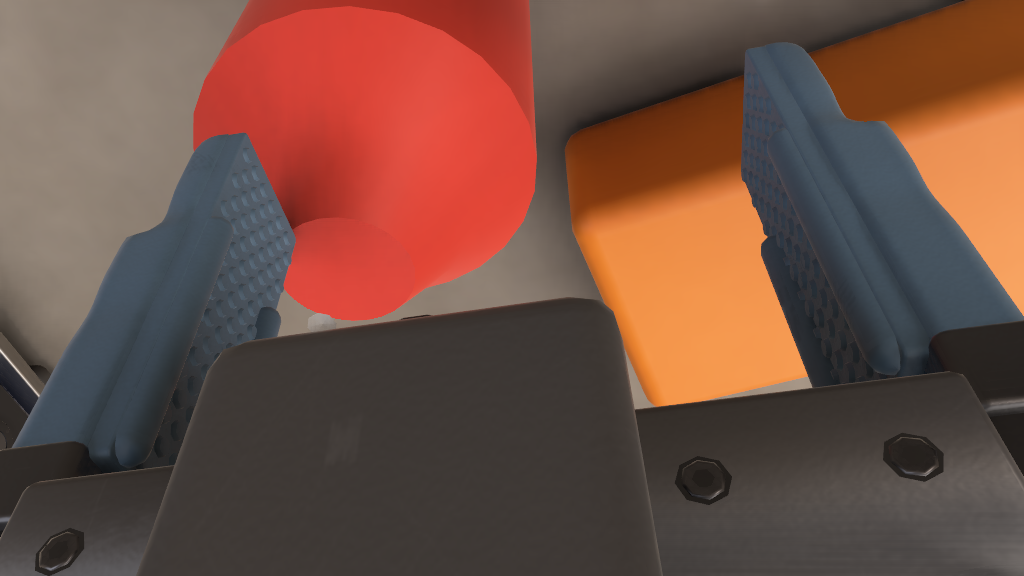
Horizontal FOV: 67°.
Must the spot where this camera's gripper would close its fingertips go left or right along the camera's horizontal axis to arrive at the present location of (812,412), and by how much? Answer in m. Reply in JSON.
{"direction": "right", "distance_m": 0.030}

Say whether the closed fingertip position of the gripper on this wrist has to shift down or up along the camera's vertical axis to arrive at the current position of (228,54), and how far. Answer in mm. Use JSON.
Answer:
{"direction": "up", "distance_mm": 28}

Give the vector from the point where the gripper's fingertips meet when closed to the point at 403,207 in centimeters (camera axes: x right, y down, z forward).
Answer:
(-2.2, 0.9, 1.7)

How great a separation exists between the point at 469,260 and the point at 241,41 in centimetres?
7.8

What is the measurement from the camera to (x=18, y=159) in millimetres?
406

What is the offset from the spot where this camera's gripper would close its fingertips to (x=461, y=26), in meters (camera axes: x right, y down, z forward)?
(-0.010, -0.036, 0.032)

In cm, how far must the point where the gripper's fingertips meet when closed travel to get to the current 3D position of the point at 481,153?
3.3

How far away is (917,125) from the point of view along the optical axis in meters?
0.31

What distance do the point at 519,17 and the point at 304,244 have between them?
0.345ft

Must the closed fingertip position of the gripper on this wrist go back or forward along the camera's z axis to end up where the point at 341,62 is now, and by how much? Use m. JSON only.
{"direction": "forward", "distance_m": 0.019}

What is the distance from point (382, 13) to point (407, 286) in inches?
2.46

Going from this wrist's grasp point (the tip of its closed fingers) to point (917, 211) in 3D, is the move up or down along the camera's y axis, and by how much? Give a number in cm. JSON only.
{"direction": "down", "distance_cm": 1.7}

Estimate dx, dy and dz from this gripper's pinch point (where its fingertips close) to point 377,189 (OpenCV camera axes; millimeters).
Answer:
(-27, 6, 15)

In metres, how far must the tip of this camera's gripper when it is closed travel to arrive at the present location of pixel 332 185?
0.04

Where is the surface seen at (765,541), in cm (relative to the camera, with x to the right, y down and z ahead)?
(2.1, 2.1, 6.3)

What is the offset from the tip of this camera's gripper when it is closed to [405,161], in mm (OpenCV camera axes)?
(-22, -1, 19)

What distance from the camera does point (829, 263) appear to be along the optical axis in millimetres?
101

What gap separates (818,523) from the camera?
6.4 centimetres

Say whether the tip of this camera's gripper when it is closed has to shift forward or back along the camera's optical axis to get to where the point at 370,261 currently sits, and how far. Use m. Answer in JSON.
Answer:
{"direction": "forward", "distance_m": 0.020}

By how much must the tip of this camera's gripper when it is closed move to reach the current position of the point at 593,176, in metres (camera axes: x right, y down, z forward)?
(0.039, -0.024, 0.199)
